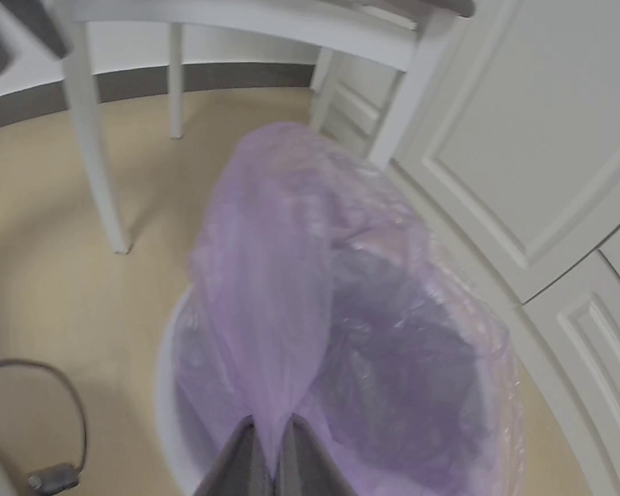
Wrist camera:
Prompt: In this picture, how far from the camera is the spot at pixel (108, 384) (inches)? Number only.
Response: 12.0

Prompt: Measure the straight-line distance from the spot at pixel (202, 71) to the spot at pixel (32, 398). [inches] Number only.
Response: 37.2

Prompt: the spot at pixel (32, 398) or the spot at pixel (127, 126) nearer to camera
Response: spot at pixel (32, 398)

Prompt: From where the camera is, is the spot at pixel (176, 285) the more distant one compared to the spot at pixel (202, 71)? Reply YES or NO.
Response: NO.

Prompt: How far off is the spot at pixel (159, 244) from whoever took this picture (inches)? Number only.
Response: 18.3

